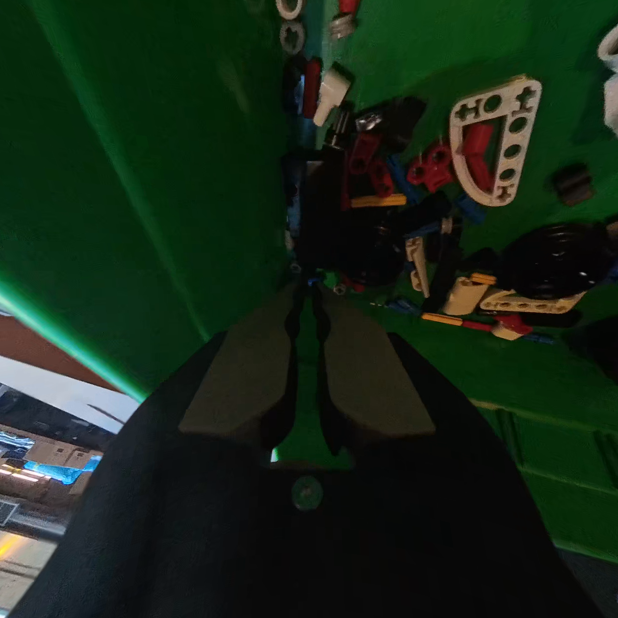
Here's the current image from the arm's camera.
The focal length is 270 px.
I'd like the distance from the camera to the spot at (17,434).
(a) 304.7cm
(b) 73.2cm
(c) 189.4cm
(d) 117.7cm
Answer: (c)
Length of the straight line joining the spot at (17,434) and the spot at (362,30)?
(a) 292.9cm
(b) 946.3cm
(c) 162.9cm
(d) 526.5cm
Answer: (a)
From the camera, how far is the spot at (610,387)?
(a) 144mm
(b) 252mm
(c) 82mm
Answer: (a)
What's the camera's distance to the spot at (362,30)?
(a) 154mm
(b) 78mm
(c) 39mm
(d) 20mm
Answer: (b)
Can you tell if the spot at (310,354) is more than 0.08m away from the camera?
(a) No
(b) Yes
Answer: (b)
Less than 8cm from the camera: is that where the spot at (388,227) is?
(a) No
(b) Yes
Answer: (a)
